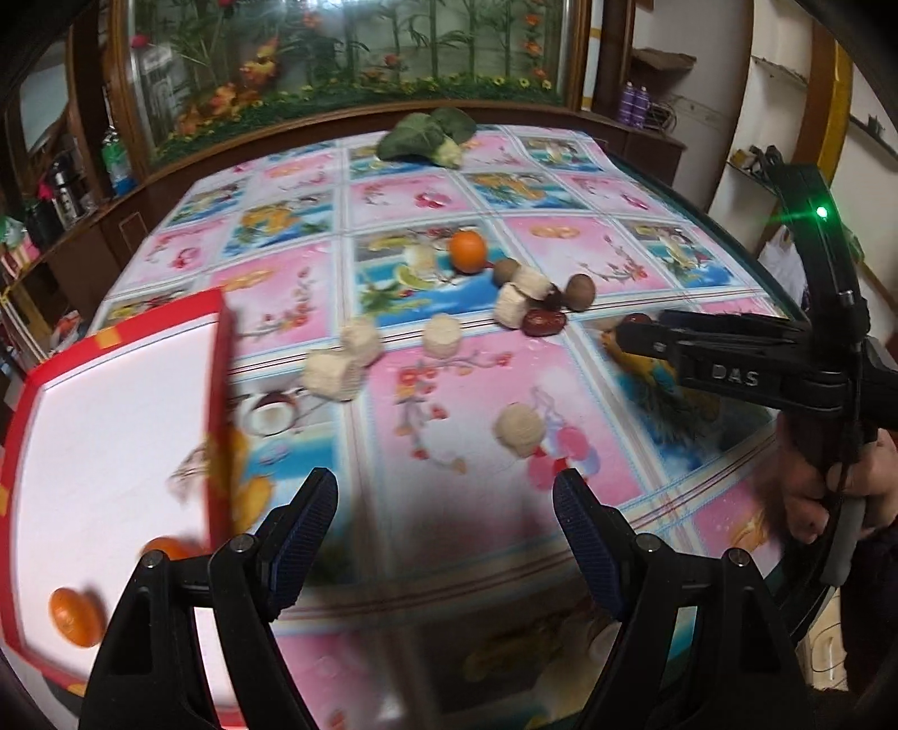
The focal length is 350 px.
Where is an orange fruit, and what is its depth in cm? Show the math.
Pixel: (466, 247)
Endpoints: (449, 252), (487, 252)
Size in pixels = 487 - 449 = 38 px
Actual size: about 2.7 cm
Distance = focal length * actual size / size in pixels = 350 * 2.7 / 38 = 24.9 cm
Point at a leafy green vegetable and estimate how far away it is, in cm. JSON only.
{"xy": [453, 120], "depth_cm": 39.1}
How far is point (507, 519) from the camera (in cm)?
14.6
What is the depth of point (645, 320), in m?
0.208
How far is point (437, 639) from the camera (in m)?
0.112
